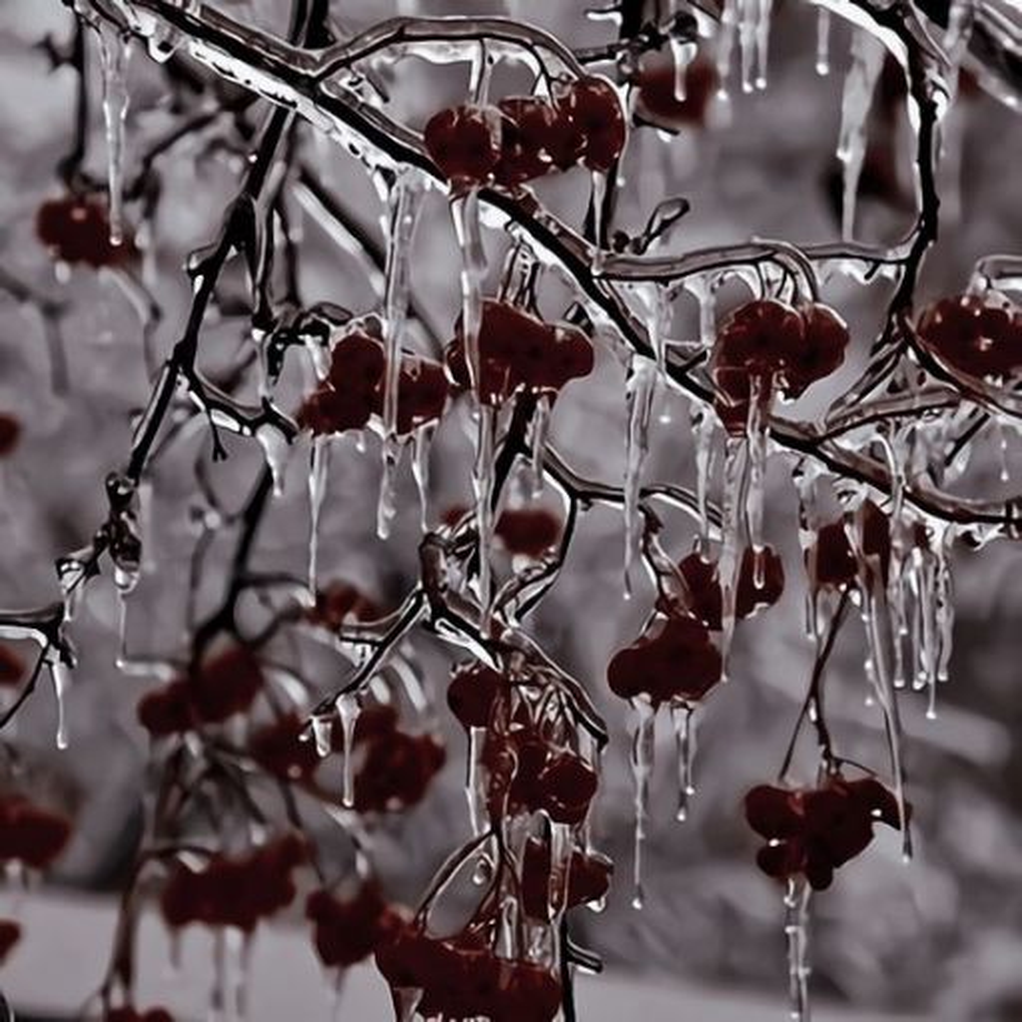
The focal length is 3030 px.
From the lens, the berry cluster located at (529, 136) is about 19.3 inches away.
The direct distance between the hanging icicle located at (394, 326) and the berry cluster located at (529, 136) works out to 1.5 inches.
The distance between the lens and the hanging icicle located at (394, 326) is 19.3 inches.
Pixel (517, 599) appears at a camera distance of 21.3 inches.
